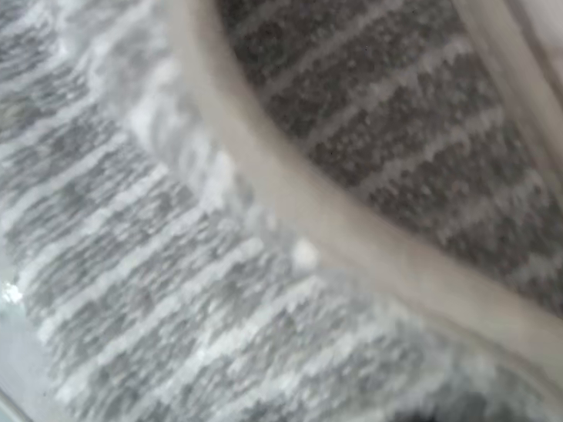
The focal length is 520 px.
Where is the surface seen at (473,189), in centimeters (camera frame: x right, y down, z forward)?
(3.1, -0.3, 7.9)

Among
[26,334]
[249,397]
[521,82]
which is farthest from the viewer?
[26,334]

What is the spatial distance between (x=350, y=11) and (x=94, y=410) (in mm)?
95

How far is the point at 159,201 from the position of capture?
4.56 inches

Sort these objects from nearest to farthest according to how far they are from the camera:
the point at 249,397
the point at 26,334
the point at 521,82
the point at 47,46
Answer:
the point at 521,82 → the point at 249,397 → the point at 47,46 → the point at 26,334

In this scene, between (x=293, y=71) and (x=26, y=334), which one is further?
(x=26, y=334)

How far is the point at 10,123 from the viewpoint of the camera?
13.4 cm

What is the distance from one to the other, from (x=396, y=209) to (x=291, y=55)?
0.033 meters

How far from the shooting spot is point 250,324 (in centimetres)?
10.4

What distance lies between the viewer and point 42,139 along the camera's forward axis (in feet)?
0.430

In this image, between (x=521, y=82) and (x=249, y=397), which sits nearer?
(x=521, y=82)

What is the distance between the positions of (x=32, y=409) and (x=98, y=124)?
0.094 meters

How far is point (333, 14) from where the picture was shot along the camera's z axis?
89mm

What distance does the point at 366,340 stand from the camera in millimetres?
88

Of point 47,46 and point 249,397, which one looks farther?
point 47,46

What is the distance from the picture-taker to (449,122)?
0.263ft

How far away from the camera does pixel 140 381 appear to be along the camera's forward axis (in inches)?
4.72

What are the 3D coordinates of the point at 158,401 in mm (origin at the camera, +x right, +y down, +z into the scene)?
(-23, 35, 118)

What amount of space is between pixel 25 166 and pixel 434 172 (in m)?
0.095

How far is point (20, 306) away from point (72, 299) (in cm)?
5.6

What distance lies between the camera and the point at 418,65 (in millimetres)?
82

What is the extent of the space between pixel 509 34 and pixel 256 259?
5.9 cm

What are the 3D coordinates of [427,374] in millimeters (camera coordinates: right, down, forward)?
(24, 24, 83)
